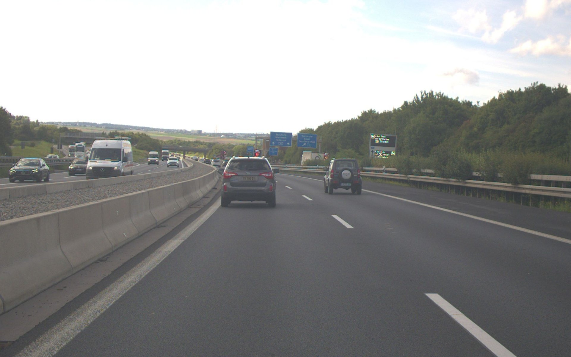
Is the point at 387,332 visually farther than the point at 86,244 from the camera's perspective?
No

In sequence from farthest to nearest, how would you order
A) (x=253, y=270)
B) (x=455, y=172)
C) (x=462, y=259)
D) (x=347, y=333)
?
1. (x=455, y=172)
2. (x=462, y=259)
3. (x=253, y=270)
4. (x=347, y=333)

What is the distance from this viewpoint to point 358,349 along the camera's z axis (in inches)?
331

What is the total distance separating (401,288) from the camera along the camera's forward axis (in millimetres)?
12573

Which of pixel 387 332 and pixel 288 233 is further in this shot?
pixel 288 233

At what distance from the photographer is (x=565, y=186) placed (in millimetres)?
38052

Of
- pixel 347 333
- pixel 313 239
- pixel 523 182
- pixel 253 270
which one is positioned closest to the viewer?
pixel 347 333

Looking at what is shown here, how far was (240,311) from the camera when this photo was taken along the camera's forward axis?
34.1 ft

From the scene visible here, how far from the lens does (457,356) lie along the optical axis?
26.6 ft

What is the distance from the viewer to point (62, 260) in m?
13.1

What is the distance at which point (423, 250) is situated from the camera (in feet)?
57.9

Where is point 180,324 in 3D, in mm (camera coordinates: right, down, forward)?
(-973, 1405, 9616)

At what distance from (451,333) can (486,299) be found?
7.86 ft

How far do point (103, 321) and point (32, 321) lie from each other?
2.57ft

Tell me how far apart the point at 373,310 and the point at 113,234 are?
299 inches

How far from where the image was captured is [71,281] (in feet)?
42.8

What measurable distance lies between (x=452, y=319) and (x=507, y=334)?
3.11ft

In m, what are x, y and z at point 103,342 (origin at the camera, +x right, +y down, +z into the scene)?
(-1.53, 1.41, 8.62)

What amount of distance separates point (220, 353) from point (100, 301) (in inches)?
127

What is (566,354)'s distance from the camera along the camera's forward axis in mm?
8171

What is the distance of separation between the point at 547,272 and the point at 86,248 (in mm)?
6590

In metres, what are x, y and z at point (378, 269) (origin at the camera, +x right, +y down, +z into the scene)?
(1.36, 1.35, 14.61)

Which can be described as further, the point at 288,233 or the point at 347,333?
the point at 288,233
